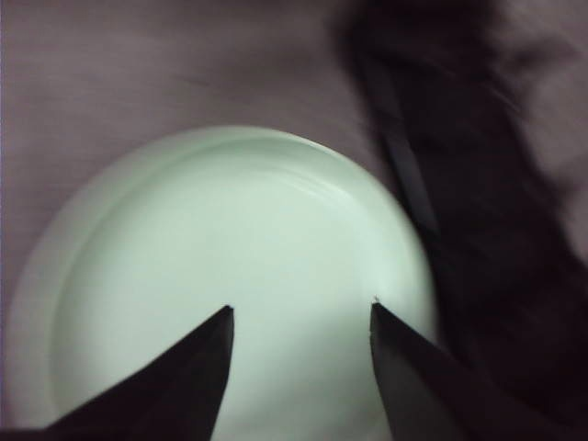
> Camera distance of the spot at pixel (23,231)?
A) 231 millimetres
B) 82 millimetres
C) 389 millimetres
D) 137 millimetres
A
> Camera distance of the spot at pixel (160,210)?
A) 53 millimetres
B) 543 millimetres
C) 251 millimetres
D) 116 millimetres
C
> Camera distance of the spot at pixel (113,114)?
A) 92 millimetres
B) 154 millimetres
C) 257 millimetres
C
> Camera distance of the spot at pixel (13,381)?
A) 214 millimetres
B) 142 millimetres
A
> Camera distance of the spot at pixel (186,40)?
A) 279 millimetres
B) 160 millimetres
A
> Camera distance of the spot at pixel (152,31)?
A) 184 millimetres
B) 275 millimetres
B
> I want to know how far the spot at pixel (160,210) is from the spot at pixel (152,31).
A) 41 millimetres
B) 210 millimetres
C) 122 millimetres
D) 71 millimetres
C
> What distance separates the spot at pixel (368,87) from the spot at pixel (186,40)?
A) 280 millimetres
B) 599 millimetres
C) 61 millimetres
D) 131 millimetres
D
